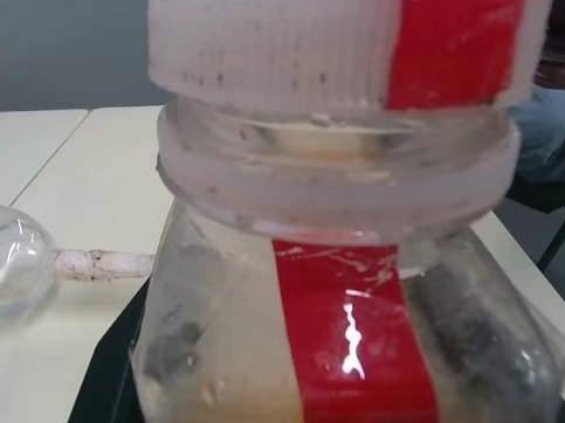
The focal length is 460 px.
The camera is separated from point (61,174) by 16 in.
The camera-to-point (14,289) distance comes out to 9 in.
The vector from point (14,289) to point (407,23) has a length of 9 in.
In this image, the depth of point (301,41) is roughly 3 in.
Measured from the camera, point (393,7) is 3 in away.
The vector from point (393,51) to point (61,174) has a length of 16 in.
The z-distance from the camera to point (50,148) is 18 in.
